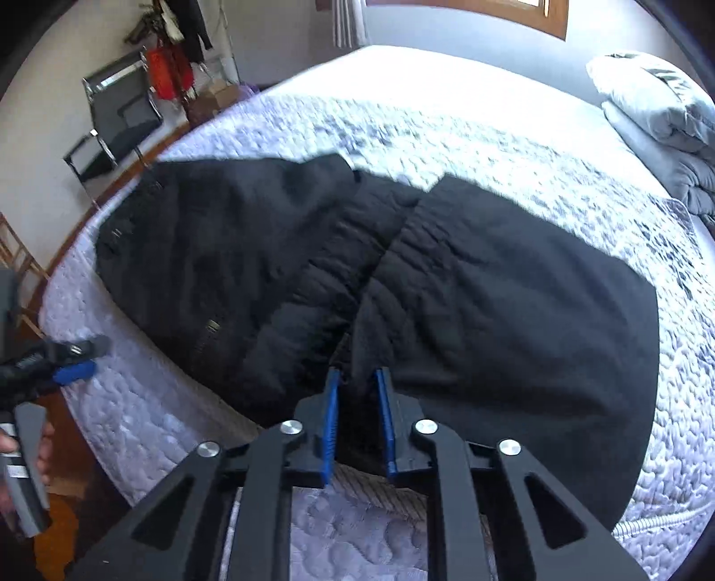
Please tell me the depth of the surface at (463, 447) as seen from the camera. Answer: About 64 millimeters
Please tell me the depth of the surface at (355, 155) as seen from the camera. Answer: About 344 millimeters
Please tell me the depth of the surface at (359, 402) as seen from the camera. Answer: About 118 millimeters
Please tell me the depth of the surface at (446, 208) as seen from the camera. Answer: About 149 millimeters
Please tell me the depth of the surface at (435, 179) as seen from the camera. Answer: About 310 millimeters
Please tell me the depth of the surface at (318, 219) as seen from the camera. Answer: About 194 millimeters
